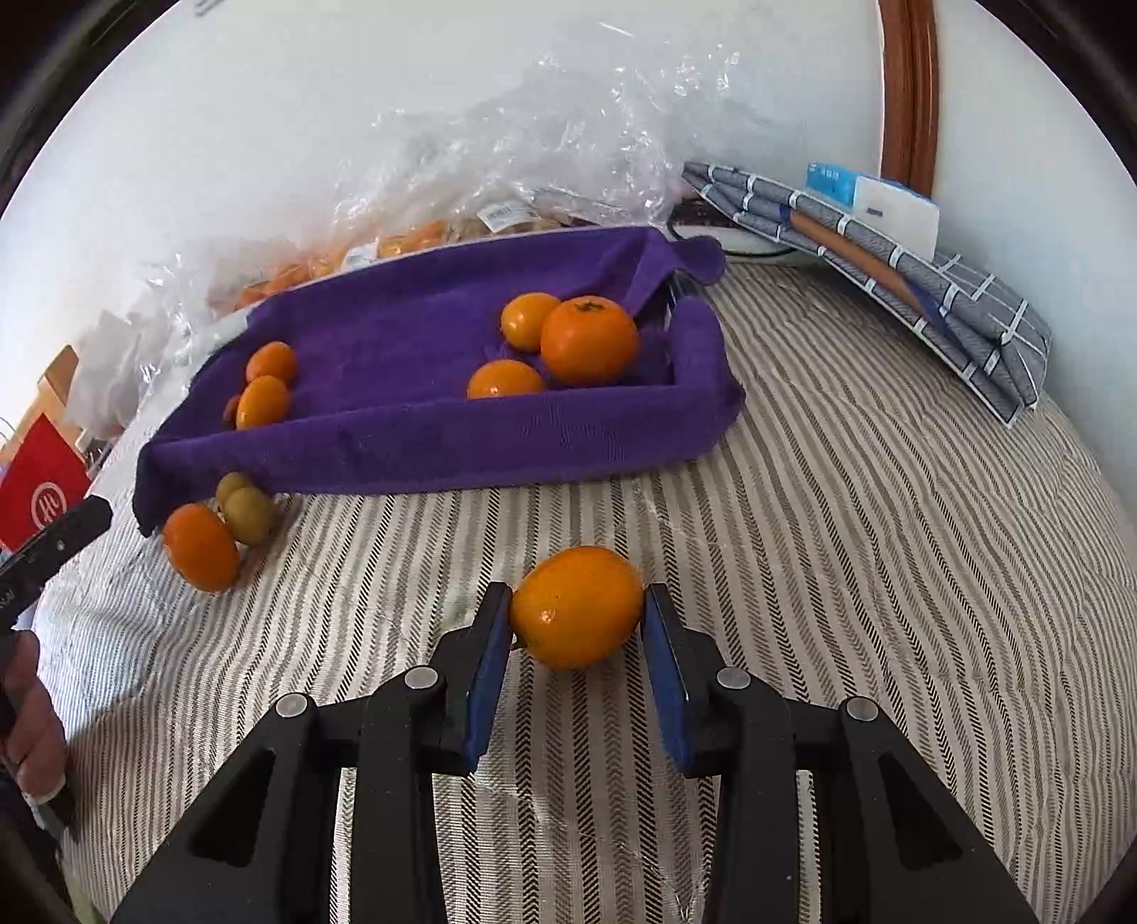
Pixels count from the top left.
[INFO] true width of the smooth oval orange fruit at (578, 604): 3.5 cm.
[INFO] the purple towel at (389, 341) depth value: 26.4 cm.
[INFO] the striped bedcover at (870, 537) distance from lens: 13.7 cm.
